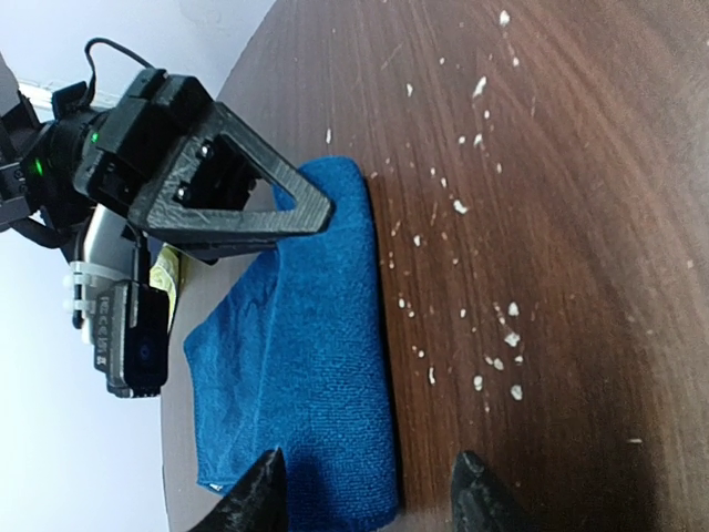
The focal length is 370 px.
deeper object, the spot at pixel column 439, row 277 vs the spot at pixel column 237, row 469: The spot at pixel column 237, row 469
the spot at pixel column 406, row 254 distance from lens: 138 millimetres
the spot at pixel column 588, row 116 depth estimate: 86 millimetres
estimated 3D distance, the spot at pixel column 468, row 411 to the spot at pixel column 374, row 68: 171 millimetres
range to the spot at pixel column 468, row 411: 105 millimetres
